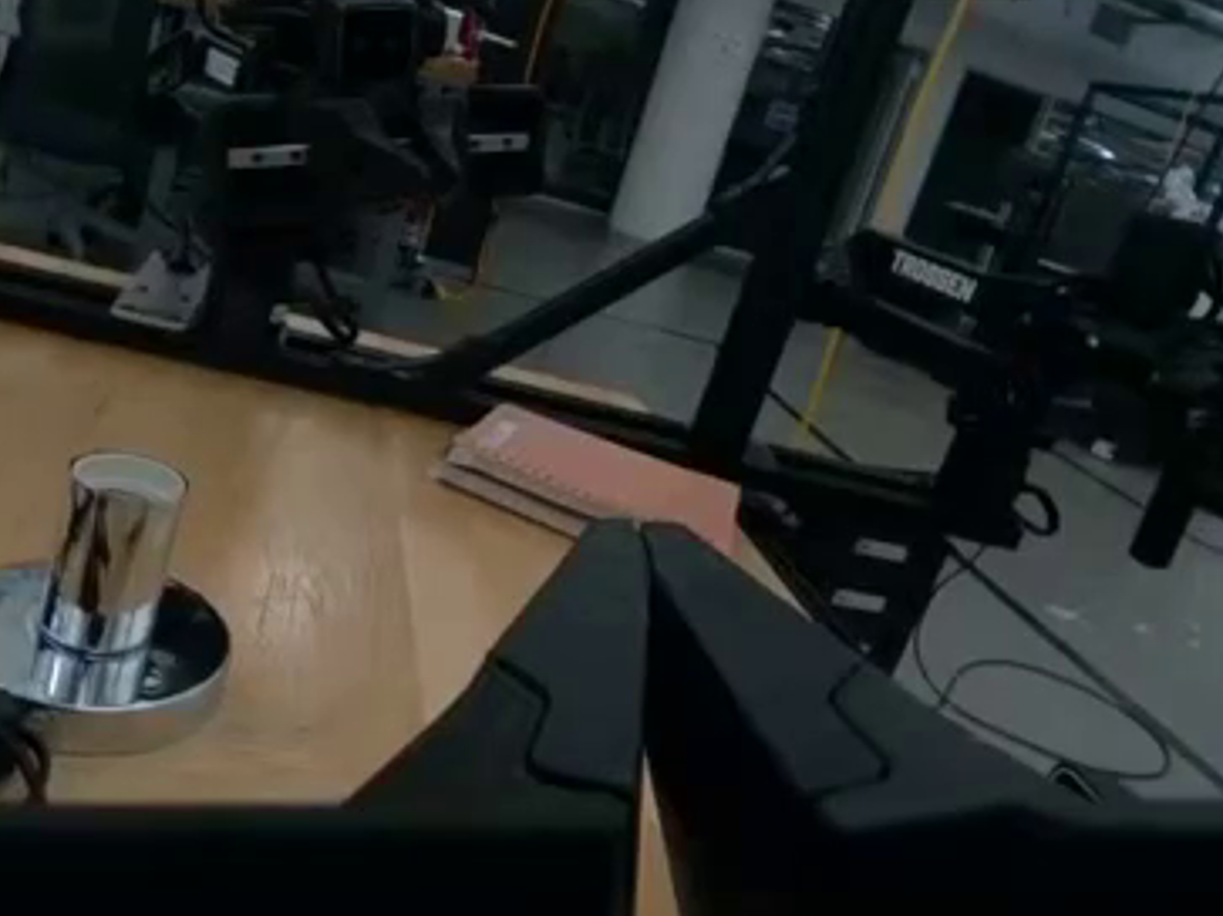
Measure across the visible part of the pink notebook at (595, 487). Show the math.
True size ≈ 18.0 cm
Edge pixels: (457, 439), (736, 538)
Size in the image = √((736 − 457)² + (538 − 439)²) = 296 px
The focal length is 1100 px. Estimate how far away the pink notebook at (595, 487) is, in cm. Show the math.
Depth = focal length × true size ÷ size in the image = 1100 × 18.0 ÷ 296 = 66.9 cm
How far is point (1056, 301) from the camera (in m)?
0.82
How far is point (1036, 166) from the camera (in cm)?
464.8
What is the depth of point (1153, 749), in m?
2.63
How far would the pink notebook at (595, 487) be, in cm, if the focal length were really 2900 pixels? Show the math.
Depth = focal length × true size ÷ size in the image = 2900 × 18.0 ÷ 296 = 176.4 cm
